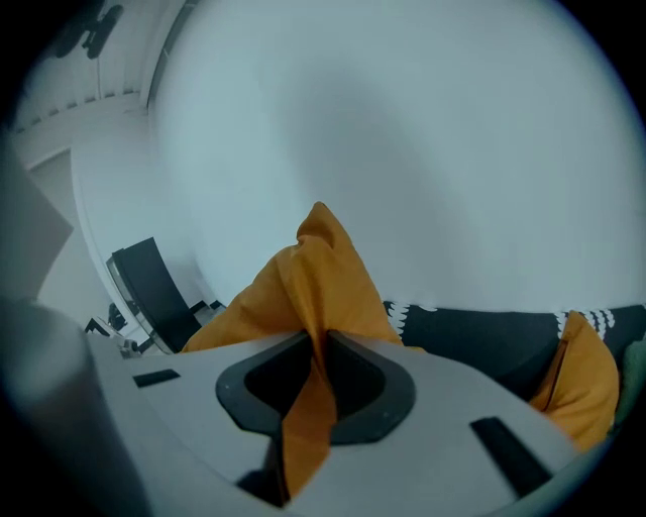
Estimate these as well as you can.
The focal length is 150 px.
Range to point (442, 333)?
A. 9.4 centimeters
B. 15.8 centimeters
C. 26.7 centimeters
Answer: C
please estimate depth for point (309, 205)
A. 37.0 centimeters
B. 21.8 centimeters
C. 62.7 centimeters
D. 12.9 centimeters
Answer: A
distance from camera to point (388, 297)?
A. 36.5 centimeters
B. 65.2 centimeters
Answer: A
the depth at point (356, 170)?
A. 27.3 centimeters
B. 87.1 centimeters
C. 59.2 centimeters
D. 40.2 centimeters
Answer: A
